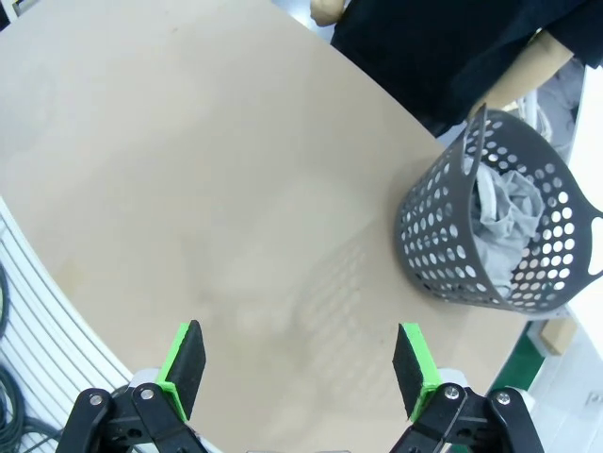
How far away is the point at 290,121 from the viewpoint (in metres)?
0.498

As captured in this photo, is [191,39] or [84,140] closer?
[84,140]

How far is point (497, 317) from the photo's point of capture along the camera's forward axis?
508 mm

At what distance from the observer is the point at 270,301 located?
0.437m

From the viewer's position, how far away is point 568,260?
1.207 feet

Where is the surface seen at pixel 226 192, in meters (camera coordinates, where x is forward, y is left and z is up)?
(0.455, 0.103, 0.059)

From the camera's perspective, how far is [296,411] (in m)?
0.413

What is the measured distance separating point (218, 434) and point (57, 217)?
1.214ft

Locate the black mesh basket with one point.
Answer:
[443, 237]

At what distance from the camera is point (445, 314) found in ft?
1.597

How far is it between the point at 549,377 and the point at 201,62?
1828 millimetres

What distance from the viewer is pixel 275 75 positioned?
51.1cm

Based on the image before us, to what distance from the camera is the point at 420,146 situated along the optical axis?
54.0 cm

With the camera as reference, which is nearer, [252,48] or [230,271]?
[230,271]

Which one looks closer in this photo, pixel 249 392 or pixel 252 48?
pixel 249 392

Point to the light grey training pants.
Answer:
(510, 221)

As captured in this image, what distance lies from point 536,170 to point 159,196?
534mm

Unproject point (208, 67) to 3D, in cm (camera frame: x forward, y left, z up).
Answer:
(49.0, 15.0, 27.0)

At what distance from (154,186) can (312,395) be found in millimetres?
355
